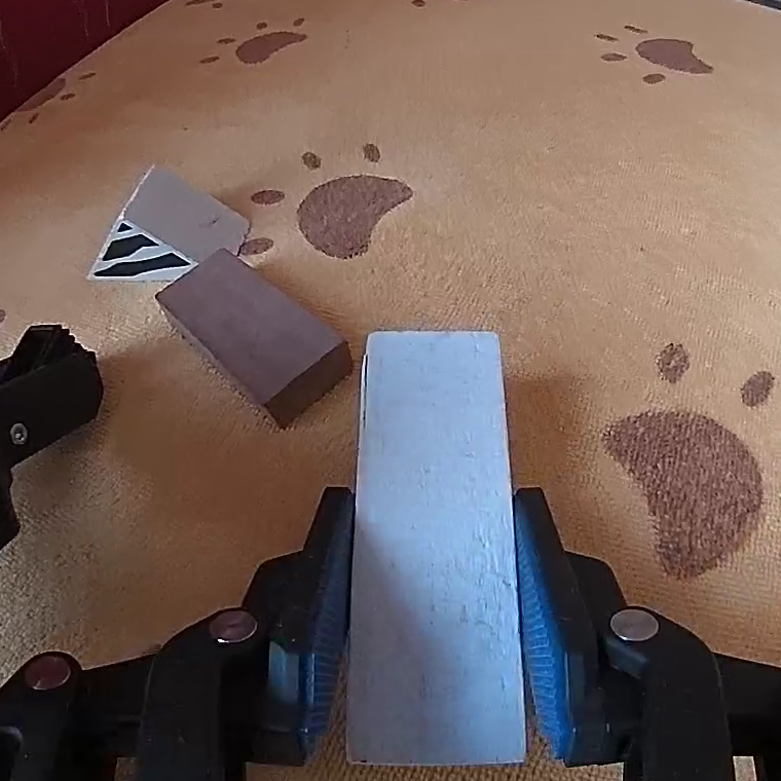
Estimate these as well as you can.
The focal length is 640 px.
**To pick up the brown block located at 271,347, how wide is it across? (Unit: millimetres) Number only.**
26

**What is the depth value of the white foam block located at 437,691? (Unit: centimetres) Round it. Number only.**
9

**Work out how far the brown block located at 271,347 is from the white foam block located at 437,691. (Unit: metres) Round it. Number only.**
0.10

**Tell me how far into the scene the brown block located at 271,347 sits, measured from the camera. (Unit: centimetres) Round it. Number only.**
16

